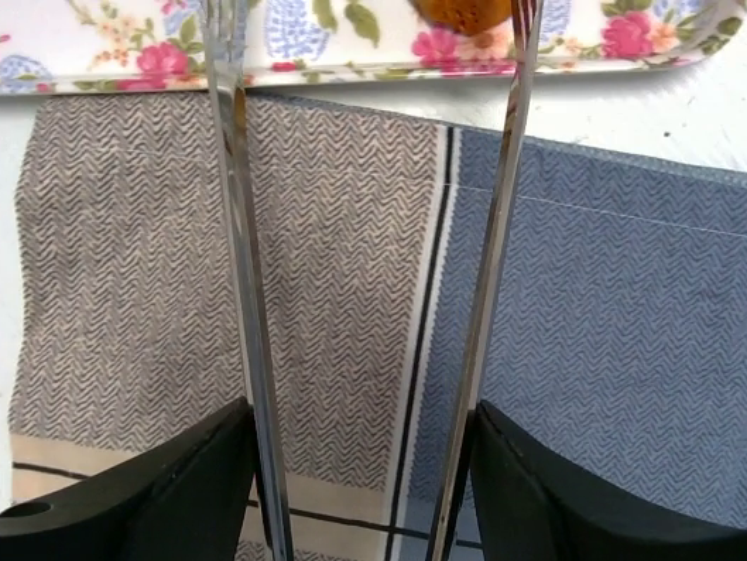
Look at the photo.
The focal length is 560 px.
the floral tray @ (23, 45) lateral displacement from the jaws: 12.5 centimeters left.
the floral tray forward distance from tips along the tool axis: 12.6 centimeters.
